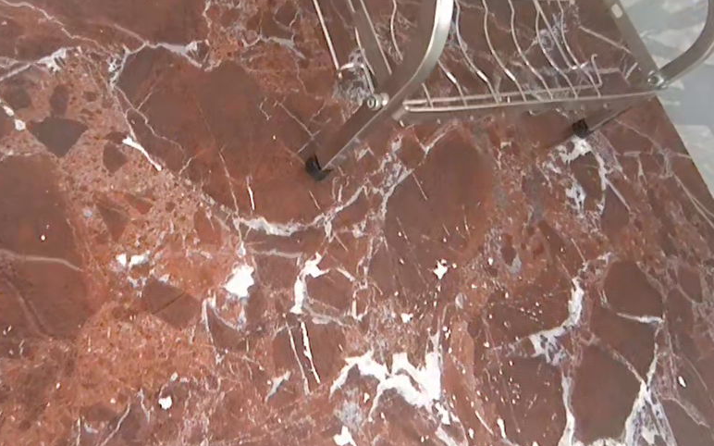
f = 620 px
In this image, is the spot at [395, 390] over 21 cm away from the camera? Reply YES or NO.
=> YES.
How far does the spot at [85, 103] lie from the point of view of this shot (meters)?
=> 0.337
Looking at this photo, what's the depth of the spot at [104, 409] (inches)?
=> 11.5
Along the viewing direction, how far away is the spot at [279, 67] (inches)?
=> 17.2
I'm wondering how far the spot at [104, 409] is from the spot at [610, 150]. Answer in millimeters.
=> 527
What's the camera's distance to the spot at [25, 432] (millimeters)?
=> 267
